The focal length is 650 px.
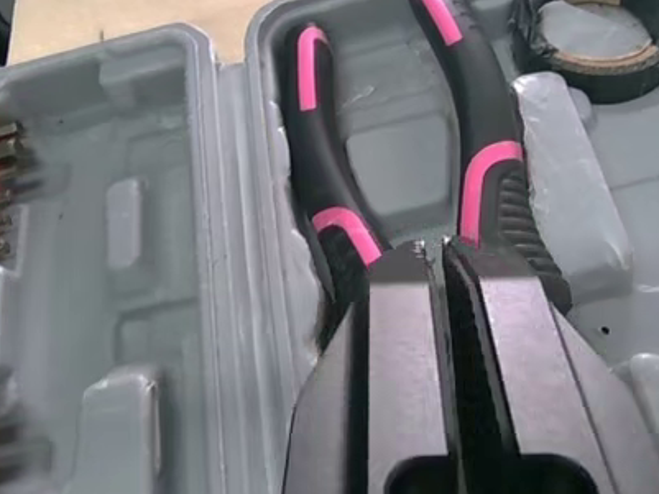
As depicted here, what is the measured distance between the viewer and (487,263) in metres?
0.080

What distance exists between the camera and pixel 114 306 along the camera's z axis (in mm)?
168

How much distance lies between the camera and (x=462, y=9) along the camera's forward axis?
16.1 cm

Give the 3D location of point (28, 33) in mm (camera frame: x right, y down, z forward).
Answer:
(-106, -75, 227)

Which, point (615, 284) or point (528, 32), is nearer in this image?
point (615, 284)

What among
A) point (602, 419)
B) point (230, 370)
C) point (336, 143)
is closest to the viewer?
point (602, 419)

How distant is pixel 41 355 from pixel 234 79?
0.278ft

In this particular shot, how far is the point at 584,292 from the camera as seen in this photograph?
0.465ft

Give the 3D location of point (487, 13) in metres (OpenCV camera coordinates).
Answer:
(0.044, -0.066, 0.175)

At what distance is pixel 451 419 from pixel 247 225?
9.8 centimetres

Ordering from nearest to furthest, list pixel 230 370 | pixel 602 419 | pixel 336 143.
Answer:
pixel 602 419, pixel 230 370, pixel 336 143

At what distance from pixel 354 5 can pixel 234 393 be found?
0.109 metres

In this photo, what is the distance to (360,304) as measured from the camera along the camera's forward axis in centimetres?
7.6

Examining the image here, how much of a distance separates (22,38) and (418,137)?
14.7 cm

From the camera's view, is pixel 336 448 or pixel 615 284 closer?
pixel 336 448

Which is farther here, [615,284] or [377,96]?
[377,96]

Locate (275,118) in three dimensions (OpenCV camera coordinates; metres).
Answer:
(-0.014, -0.034, 0.167)

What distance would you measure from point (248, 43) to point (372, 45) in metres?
0.037

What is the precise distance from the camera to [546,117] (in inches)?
6.00

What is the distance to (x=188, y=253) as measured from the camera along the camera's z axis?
0.169m

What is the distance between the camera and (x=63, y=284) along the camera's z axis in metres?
0.173

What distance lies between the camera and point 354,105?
0.600 feet

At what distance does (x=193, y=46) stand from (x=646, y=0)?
12.5 centimetres
